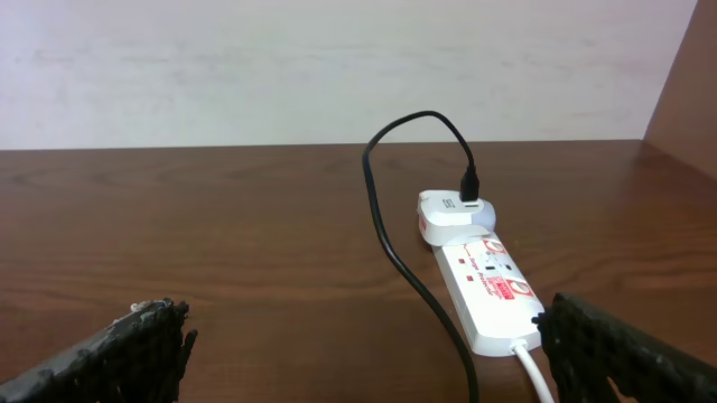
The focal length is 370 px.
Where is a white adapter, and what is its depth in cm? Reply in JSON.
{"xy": [496, 302], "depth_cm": 28.7}
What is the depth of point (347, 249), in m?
0.382
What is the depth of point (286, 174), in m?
0.527
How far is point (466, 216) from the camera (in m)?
0.341
